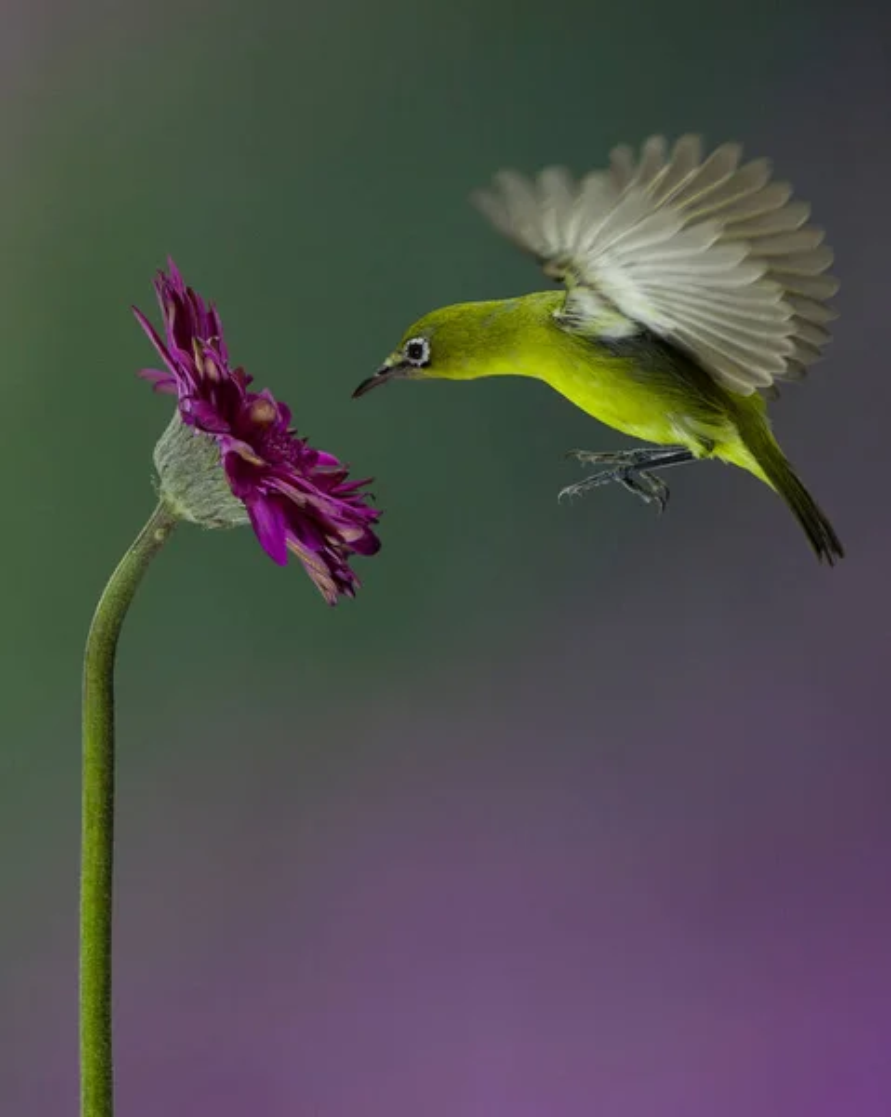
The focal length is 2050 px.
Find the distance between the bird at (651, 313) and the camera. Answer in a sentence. The range from the camera to the bird at (651, 313) is 443 mm.
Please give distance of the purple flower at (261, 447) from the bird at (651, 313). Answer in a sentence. The purple flower at (261, 447) and the bird at (651, 313) are 102 mm apart.
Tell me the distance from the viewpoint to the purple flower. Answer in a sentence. Looking through the camera, the purple flower is about 388 mm away.
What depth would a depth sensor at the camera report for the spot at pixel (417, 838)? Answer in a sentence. The distance from the camera to the spot at pixel (417, 838) is 549 mm.
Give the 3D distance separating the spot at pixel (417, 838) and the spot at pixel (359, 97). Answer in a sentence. Going straight from the spot at pixel (417, 838) to the spot at pixel (359, 97) covers 197 mm.
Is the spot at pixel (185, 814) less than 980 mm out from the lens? Yes.
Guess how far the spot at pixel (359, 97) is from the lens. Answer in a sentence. The depth at the spot at pixel (359, 97) is 542 mm.
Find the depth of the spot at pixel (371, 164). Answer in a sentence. From where the picture was taken, the spot at pixel (371, 164) is about 543 mm away.
